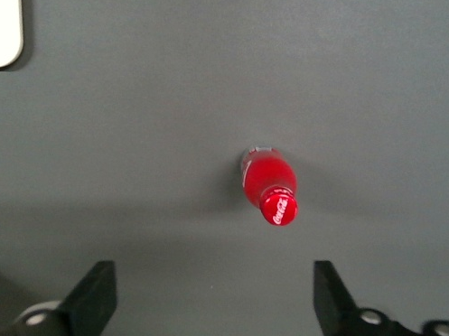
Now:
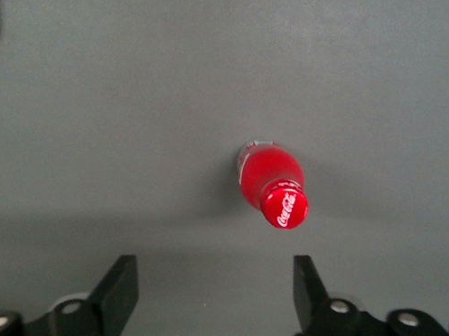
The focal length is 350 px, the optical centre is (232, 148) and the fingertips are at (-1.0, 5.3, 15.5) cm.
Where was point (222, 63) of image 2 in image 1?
[227, 77]
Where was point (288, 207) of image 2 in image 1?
[282, 209]
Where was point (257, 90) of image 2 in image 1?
[258, 101]
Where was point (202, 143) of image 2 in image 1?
[210, 147]
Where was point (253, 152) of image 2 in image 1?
[254, 159]
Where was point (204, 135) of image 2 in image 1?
[211, 140]
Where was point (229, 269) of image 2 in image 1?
[232, 257]
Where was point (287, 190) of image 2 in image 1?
[281, 195]
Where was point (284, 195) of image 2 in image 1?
[278, 199]
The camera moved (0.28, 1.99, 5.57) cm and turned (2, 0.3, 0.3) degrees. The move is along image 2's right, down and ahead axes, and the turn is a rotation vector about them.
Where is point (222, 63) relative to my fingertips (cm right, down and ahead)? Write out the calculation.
Match in image 1: (227, 77)
Lens distortion: small
Without the rotation = (227, 77) rotated by (-2, -0.3, -0.3) degrees = (225, 90)
Disparity in y = 90 - 63 = 27 px
Pixels from centre = 90 - 148 = -58 px
Depth = (focal length * move down - pixels from centre * move ahead) / disparity = (350 * 1.99 - (-58) * 5.57) / 27 = (696.5 - (-323.06)) / 27 = 1019.56 / 27 = 37.8 cm
Right of the camera = (x - centre x) * depth / focal length = (222 - 232) * 37.8 / 350 = -1.1 cm
Down from the camera = (y - centre y) * depth / focal length = (63 - 148) * 37.8 / 350 = -9.2 cm
Offset = (right, down, depth) - fingertips = (-1.1, -9.2, 37.8) - (-1.0, 5.3, 15.5) = (-0.1, -14.5, 22.3) cm
Between the fingers? no
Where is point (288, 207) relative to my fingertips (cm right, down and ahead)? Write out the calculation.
Match in image 1: (282, 209)
Lens distortion: small
Without the rotation = (282, 209) rotated by (-2, -0.3, -0.3) degrees = (281, 221)
Disparity in y = 221 - 207 = 14 px
Pixels from centre = 221 - 148 = 73 px
Depth = (focal length * move down - pixels from centre * move ahead) / disparity = (350 * 1.99 - 73 * 5.57) / 14 = (696.5 - 406.61) / 14 = 289.89 / 14 = 20.7 cm
Right of the camera = (x - centre x) * depth / focal length = (288 - 232) * 20.7 / 350 = 3.3 cm
Down from the camera = (y - centre y) * depth / focal length = (207 - 148) * 20.7 / 350 = 3.5 cm
Offset = (right, down, depth) - fingertips = (3.3, 3.5, 20.7) - (-1.0, 5.3, 15.5) = (4.3, -1.8, 5.2) cm
Between the fingers? no
